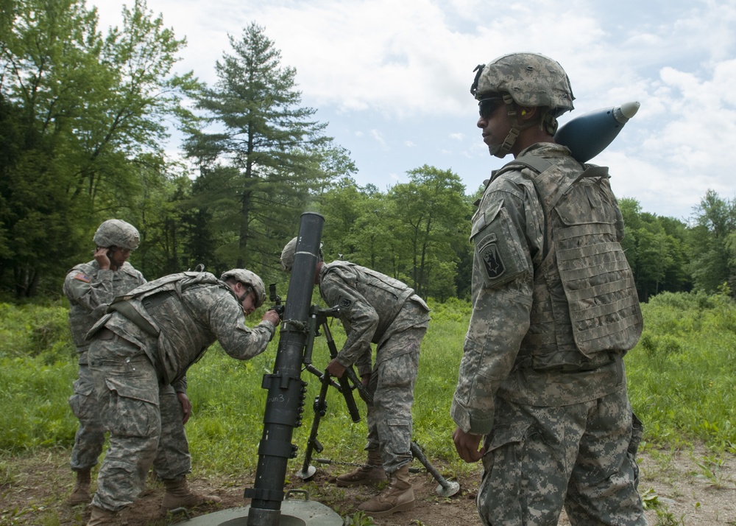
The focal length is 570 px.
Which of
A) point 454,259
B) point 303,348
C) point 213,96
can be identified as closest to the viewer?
point 303,348

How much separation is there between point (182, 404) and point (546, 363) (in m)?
3.12

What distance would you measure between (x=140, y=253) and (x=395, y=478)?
29292 millimetres

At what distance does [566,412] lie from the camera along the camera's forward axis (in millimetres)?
2230

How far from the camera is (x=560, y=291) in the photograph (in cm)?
228

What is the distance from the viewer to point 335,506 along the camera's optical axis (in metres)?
4.54

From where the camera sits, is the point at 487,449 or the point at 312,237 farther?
the point at 312,237

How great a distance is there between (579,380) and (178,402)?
316 centimetres

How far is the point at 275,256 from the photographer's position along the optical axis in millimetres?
24234

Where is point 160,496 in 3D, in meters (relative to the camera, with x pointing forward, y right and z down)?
(4.76, -1.72, 1.94)

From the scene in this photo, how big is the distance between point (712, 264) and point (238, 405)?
58.5 m

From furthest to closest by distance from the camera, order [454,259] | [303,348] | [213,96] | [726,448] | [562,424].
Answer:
[454,259]
[213,96]
[726,448]
[303,348]
[562,424]

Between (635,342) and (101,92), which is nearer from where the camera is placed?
(635,342)

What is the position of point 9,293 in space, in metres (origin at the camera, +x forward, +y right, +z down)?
(21.73, -13.59, 1.16)

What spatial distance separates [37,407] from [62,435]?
85 cm

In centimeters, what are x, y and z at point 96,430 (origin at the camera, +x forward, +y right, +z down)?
(456, -217, 133)

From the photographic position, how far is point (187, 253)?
29.7 meters

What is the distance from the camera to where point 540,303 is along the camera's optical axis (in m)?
2.29

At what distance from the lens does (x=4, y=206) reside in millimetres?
21359

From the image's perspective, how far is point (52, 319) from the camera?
1434cm

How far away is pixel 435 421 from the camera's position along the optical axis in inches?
248

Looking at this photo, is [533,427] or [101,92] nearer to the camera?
[533,427]

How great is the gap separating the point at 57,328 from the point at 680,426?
12.5m
